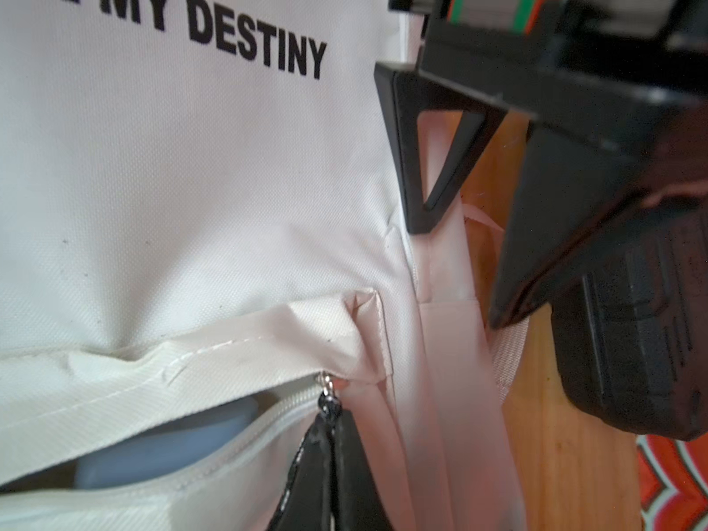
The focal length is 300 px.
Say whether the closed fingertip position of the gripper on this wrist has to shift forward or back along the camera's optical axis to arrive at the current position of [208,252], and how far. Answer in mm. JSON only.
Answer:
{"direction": "forward", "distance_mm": 26}

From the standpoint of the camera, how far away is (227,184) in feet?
0.41

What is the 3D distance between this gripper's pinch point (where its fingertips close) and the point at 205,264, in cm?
7.6

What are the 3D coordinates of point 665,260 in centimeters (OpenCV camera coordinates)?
(21.0, -0.4, 21.7)

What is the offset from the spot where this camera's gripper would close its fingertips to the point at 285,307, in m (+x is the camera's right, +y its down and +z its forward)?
(-0.022, -0.031, 0.032)

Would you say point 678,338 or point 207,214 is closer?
point 207,214

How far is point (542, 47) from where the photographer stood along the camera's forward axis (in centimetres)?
6.3

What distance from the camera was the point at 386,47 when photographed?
0.529ft

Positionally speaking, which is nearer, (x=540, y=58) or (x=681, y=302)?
(x=540, y=58)

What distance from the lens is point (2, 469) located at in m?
0.07

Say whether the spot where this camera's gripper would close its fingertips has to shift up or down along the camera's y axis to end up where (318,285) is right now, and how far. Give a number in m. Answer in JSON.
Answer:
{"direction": "up", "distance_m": 0.039}

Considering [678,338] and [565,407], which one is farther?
[565,407]

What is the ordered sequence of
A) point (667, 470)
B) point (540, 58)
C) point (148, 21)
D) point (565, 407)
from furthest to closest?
point (667, 470)
point (565, 407)
point (148, 21)
point (540, 58)

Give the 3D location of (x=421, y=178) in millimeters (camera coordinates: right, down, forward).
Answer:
(32, -39, 143)

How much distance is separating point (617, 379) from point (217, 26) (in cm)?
30.7

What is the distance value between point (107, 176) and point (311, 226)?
0.08 metres

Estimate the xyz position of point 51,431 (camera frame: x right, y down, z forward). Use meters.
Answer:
(-0.088, 0.045, 0.081)

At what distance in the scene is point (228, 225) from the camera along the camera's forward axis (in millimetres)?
126

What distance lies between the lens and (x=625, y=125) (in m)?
0.05

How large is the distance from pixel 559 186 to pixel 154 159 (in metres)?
0.13

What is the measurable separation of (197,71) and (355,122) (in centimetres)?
7.7

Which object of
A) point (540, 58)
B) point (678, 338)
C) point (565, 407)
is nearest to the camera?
point (540, 58)

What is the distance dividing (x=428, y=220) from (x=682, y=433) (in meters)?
0.22

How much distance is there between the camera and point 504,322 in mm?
116

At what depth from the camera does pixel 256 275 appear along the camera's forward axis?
128mm

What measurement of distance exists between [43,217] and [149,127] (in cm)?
4.6

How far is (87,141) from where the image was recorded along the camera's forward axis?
96 millimetres
